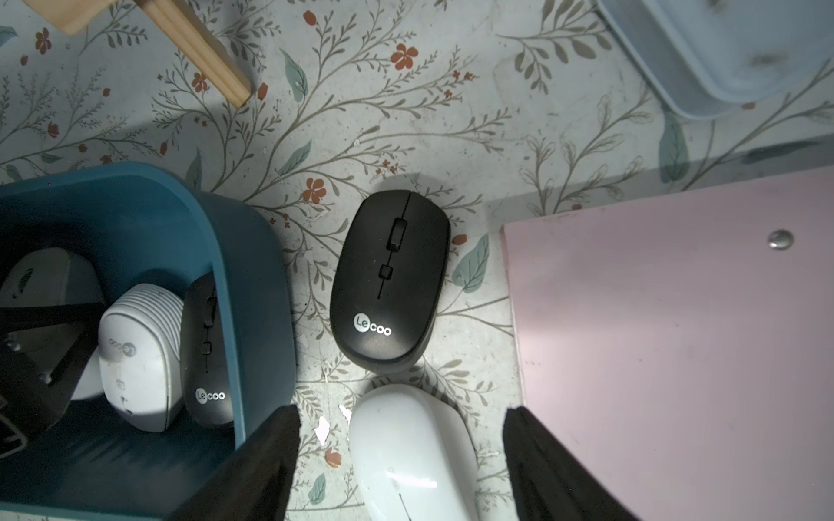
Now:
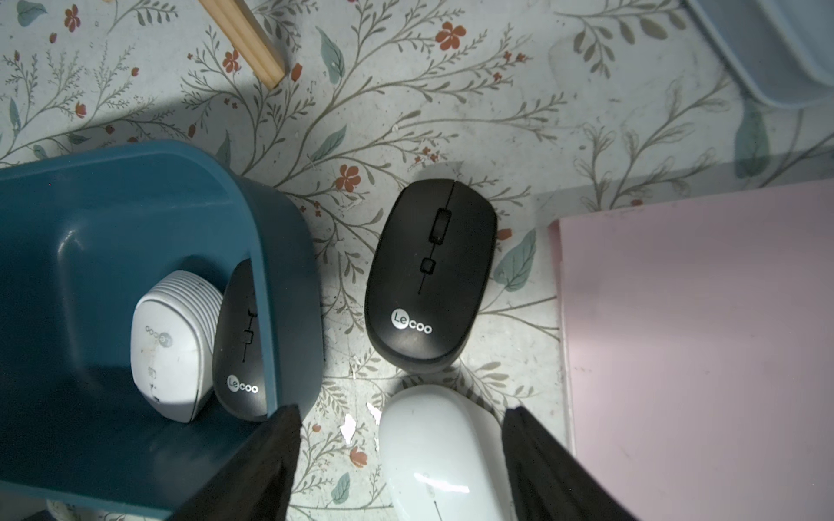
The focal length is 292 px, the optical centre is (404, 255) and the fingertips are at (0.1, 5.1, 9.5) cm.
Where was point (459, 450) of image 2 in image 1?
[424, 445]
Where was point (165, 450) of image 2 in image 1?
[139, 461]
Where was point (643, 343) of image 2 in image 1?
[584, 335]
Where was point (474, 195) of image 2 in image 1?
[428, 204]
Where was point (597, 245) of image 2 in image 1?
[539, 247]
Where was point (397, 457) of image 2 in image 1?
[366, 455]
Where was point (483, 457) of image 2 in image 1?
[445, 450]
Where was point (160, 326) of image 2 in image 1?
[123, 337]
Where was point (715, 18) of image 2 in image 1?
[633, 40]
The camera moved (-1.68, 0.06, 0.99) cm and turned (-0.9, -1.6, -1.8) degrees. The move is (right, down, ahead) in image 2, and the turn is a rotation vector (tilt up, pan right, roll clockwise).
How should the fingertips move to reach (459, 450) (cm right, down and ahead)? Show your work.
Match in image 1: (424, 445)
Lens distortion: small
With the camera's turn undone = (424, 445) rotated by (0.9, 1.6, 1.8) degrees = (426, 440)
Disparity in x = 426 - 459 = -33 px
Pixels from centre = 426 - 404 = 22 px
Depth = (focal length * move right - pixels from centre * move ahead) / disparity = (292 * (-1.68) - 22 * 0.99) / (-33) = (-490.56 - 21.78) / (-33) = -512.34 / (-33) = 15.5 cm
Right of the camera: about 2.9 cm
Down from the camera: about 9.6 cm
From the fingertips = (right, down, depth) - fingertips = (2.9, 9.6, 15.5) - (0.1, 5.1, 9.5) = (2.8, 4.5, 6.0) cm
Would closing now pinch that exact spot? no
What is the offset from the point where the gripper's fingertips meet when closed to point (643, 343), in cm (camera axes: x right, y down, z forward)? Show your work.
Match in image 1: (584, 335)
Lens distortion: small
With the camera's turn undone = (584, 335) rotated by (0.9, 1.6, 1.8) degrees = (592, 337)
Disparity in x = 592 - 643 = -51 px
Pixels from centre = 592 - 404 = 188 px
Depth = (focal length * move right - pixels from centre * move ahead) / disparity = (292 * (-1.68) - 188 * 0.99) / (-51) = (-490.56 - 186.12) / (-51) = -676.68 / (-51) = 13.3 cm
Right of the camera: about 10.9 cm
Down from the camera: about 3.8 cm
From the fingertips = (right, down, depth) - fingertips = (10.9, 3.8, 13.3) - (0.1, 5.1, 9.5) = (10.8, -1.3, 3.8) cm
Would closing now pinch that exact spot? no
